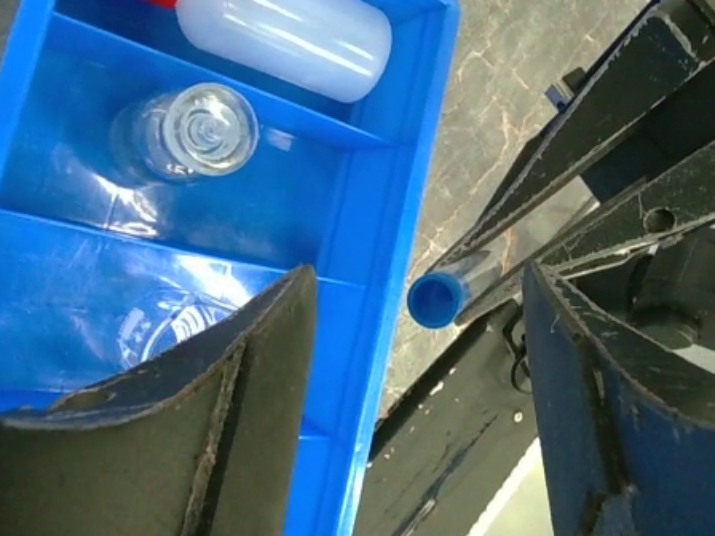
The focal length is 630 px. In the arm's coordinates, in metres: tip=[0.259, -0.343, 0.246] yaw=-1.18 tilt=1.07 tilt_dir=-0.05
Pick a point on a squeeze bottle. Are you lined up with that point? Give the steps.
Squeeze bottle: at (251, 10)
Where the gripper would land if it went straight down: (164, 248)
Gap right in the image ~ 0.029 m
Gap up in the image ~ 0.118 m
Image right, in the arm's axes = (cos(yaw), sin(yaw)) = (cos(-1.18), sin(-1.18)) = (0.381, -0.925)
Image up, in the arm's axes = (-sin(yaw), cos(yaw)) = (0.925, 0.381)
Move = gap right * image right + gap up * image up = 0.029 * (0.381, -0.925) + 0.118 * (0.925, 0.381) = (0.120, 0.018) m
Goal = tip + move = (0.259, -0.343) + (0.120, 0.018) = (0.379, -0.325) m
Distance to move = sqrt(0.120**2 + 0.018**2) = 0.121 m
Lined up (within 0.02 m)? 0.121 >= 0.02, so no
